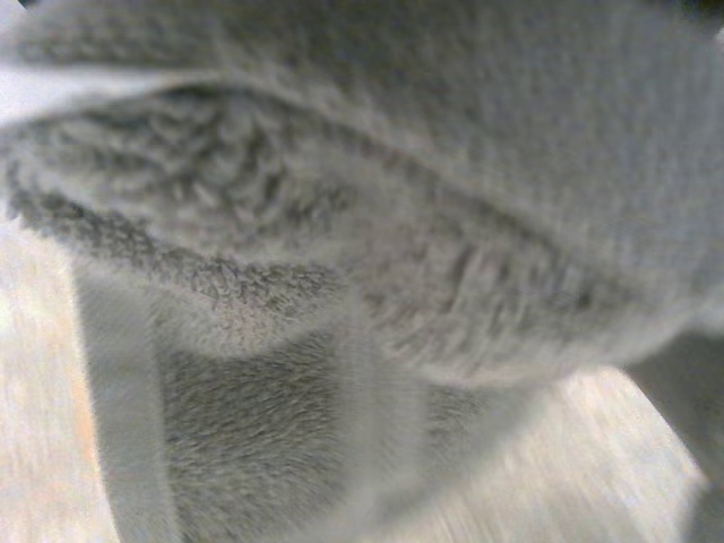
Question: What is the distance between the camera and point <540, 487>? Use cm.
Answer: I'd estimate 54.5 cm.

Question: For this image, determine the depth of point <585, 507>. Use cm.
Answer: Roughly 54.2 cm from the viewpoint.

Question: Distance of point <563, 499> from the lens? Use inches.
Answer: That's 21.4 in.

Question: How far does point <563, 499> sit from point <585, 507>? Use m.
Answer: Estimated: 0.028 m.

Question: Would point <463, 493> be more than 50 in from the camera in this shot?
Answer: No

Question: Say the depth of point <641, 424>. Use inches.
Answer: The depth is 23.5 in.

